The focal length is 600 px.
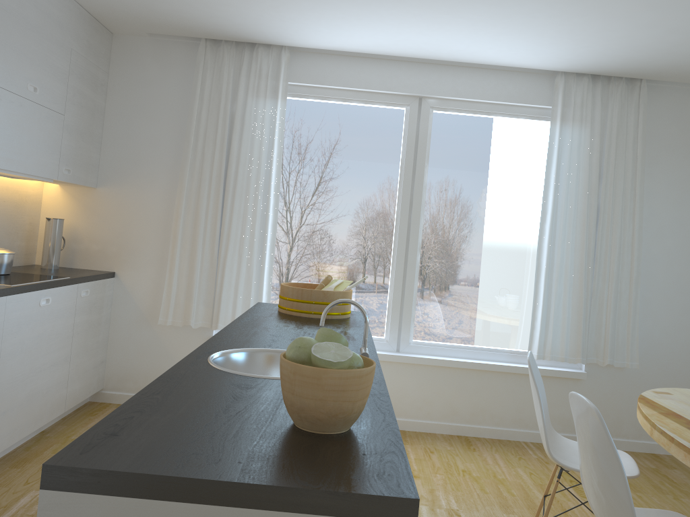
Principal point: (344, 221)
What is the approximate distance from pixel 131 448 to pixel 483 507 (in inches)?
104

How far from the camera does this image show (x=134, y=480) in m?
0.94

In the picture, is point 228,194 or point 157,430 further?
point 228,194

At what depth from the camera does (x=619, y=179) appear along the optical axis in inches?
171

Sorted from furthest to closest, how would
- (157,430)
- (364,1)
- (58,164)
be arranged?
(58,164) > (364,1) > (157,430)

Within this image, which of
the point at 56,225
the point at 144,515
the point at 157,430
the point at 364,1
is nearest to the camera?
the point at 144,515

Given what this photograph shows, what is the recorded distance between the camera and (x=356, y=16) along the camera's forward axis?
11.9 ft

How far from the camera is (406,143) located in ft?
14.7

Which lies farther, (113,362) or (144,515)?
(113,362)

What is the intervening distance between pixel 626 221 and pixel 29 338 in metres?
3.96

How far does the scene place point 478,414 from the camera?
4.35 m

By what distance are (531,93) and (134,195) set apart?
9.92 feet

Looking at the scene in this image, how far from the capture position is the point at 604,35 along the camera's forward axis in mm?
3564

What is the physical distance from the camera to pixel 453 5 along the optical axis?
131 inches

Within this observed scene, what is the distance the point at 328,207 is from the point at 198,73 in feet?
4.47

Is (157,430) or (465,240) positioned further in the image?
(465,240)

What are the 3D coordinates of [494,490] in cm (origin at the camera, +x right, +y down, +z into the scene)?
(85, 153, 339)

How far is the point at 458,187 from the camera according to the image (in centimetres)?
449

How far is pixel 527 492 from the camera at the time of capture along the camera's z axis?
341cm

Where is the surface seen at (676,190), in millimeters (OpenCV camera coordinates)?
(2444, -227, 4401)

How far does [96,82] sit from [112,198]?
0.84 m

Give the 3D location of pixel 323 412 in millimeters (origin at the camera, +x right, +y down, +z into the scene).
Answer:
(-43, 381, 1185)

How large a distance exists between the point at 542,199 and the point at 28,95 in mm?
3499
